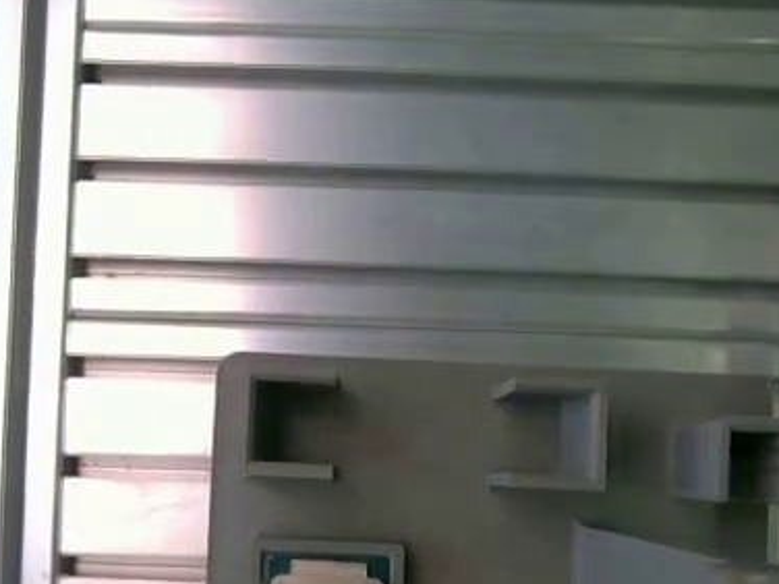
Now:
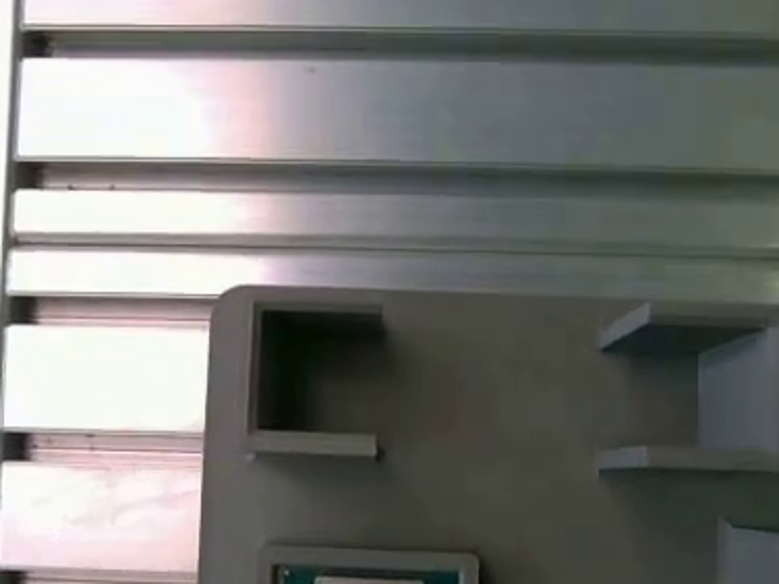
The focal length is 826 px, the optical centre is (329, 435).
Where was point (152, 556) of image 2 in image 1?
[174, 544]
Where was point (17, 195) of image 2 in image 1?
[73, 282]
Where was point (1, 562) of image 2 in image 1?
[62, 549]
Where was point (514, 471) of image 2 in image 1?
[431, 485]
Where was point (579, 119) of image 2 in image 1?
[481, 233]
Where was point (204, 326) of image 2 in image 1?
[211, 379]
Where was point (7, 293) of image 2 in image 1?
[65, 354]
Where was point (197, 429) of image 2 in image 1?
[206, 454]
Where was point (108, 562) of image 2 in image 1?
[142, 550]
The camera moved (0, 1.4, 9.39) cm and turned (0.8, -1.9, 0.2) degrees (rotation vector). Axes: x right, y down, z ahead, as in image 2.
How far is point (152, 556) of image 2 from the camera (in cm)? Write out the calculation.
Same point in image 1: (174, 544)
Lens distortion: small
Without the rotation = (174, 544) rotated by (-0.8, 1.9, -0.2) degrees = (202, 556)
Shift in x = 202 - 152 = 50 px
Pixels from centre = 202 - 329 = -127 px
Depth = (focal length * move right - pixels from centre * move ahead) / shift = (826 * 0 - (-127) * 9.39) / 50 = (0 - (-1192.53)) / 50 = 1192.53 / 50 = 23.9 cm
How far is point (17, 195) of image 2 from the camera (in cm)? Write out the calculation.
Same point in image 1: (73, 282)
Lens distortion: small
Without the rotation = (73, 282) rotated by (-0.8, 1.9, -0.2) degrees = (103, 296)
Shift in y = 296 - 195 = 101 px
Pixels from centre = 296 - 435 = -139 px
Depth = (focal length * move down - pixels from centre * move ahead) / shift = (826 * 1.4 - (-139) * 9.39) / 101 = (1156.4 - (-1305.21)) / 101 = 2461.61 / 101 = 24.4 cm
